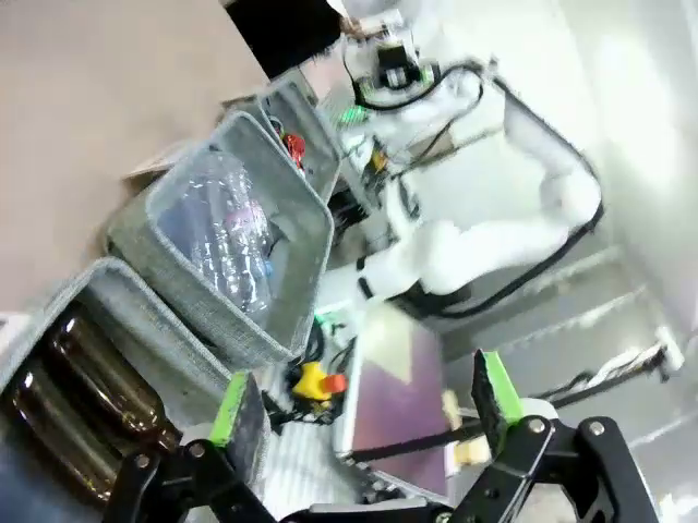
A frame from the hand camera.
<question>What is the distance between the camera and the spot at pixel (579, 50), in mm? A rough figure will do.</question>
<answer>2467 millimetres.</answer>
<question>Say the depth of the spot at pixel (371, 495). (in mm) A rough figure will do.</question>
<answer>It's 814 millimetres away.</answer>
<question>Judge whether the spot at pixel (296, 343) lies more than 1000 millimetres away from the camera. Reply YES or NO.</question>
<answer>NO</answer>
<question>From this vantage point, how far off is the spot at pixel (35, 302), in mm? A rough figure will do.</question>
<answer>Maybe 246 millimetres.</answer>
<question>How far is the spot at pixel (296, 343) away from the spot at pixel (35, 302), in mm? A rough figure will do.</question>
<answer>Looks like 264 millimetres.</answer>
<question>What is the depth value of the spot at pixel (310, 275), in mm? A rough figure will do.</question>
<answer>521 millimetres, roughly.</answer>
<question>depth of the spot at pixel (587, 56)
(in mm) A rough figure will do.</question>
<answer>It's about 2395 millimetres away.</answer>
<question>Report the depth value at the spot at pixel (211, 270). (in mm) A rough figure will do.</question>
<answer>Looks like 455 millimetres.</answer>
